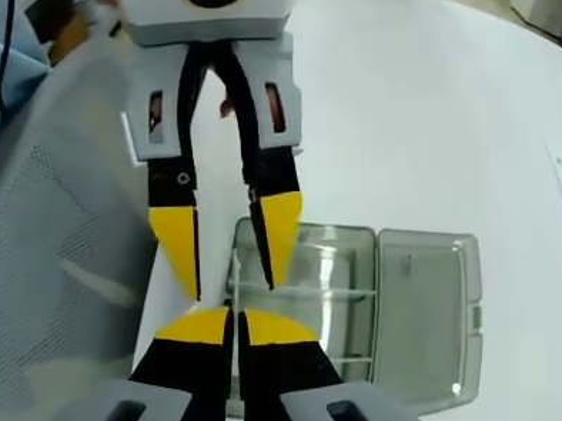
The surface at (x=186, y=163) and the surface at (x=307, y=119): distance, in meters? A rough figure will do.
~0.25 meters

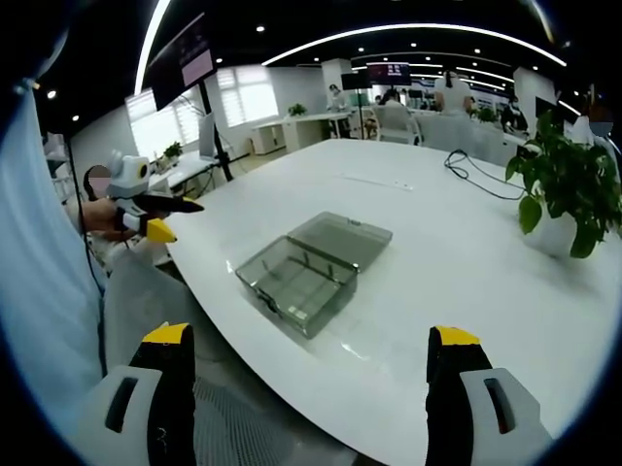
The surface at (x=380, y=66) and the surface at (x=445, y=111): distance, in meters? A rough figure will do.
~1.06 meters

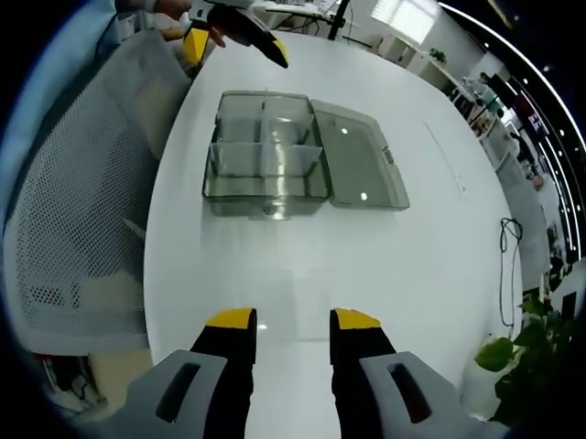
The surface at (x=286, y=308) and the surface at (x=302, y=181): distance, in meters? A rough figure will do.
~0.14 meters

